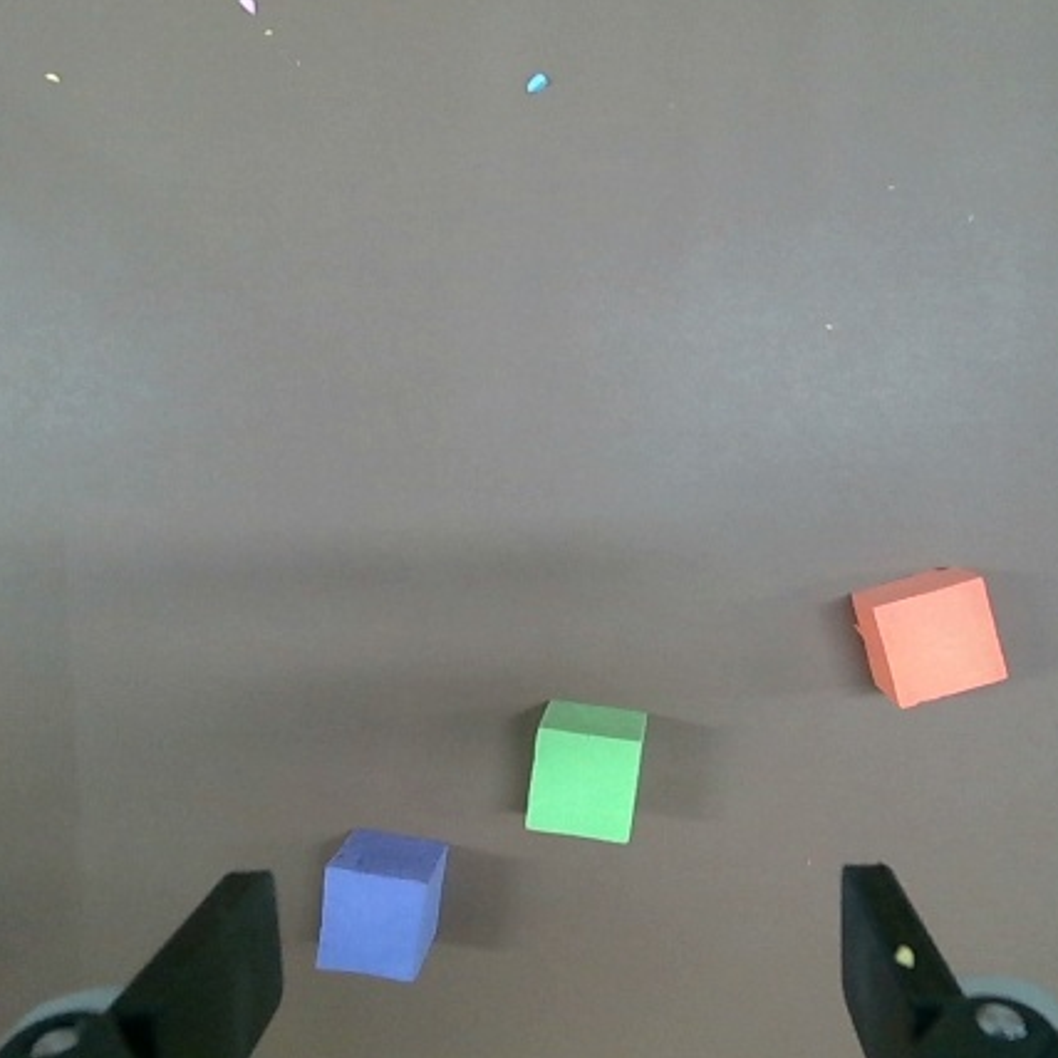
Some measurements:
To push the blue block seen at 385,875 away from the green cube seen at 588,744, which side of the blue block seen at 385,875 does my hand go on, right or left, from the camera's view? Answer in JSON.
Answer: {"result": "right"}
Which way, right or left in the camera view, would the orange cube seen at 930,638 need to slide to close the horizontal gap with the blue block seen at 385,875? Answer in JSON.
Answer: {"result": "left"}
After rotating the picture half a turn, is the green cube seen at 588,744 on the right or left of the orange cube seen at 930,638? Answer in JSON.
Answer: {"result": "right"}
